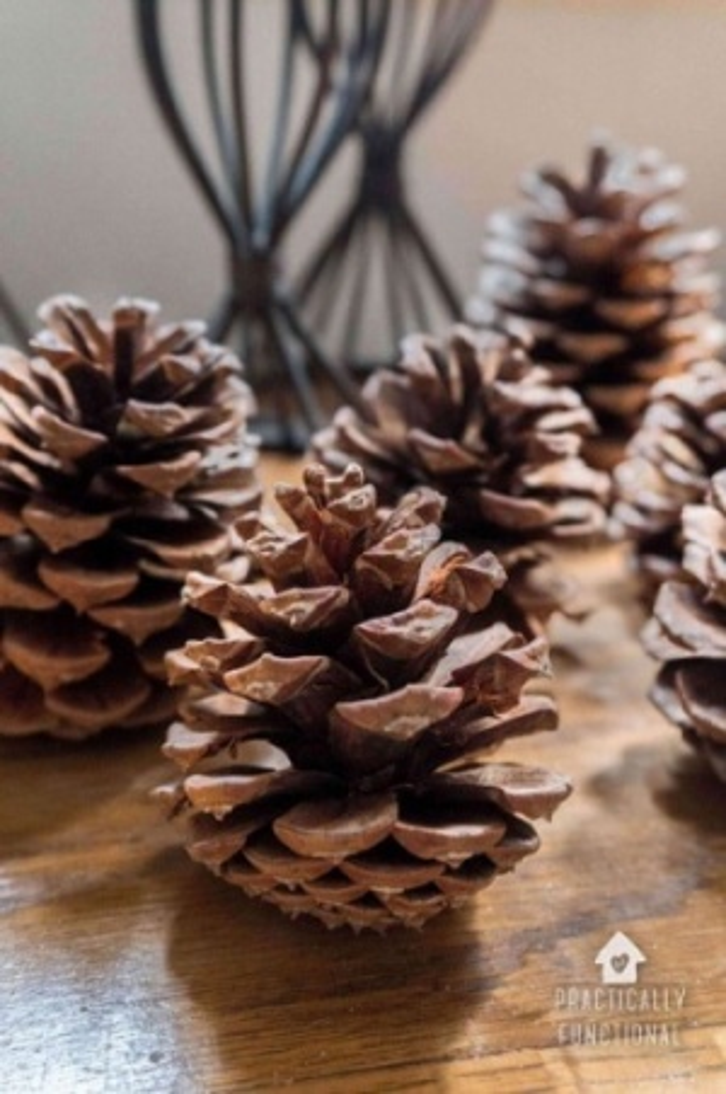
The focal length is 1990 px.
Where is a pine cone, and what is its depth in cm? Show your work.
Position in the image: (359, 717)
Opposite edges: (349, 470), (369, 925)
Span in pixels = sqrt((369 - 349)^2 + (925 - 470)^2) = 455 px
True span ≈ 7.2 cm
Distance = focal length * true span / span in pixels = 1990 * 7.2 / 455 = 31.5 cm
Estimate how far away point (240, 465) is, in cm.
36.6
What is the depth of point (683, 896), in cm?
34.2
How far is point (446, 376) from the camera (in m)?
0.393
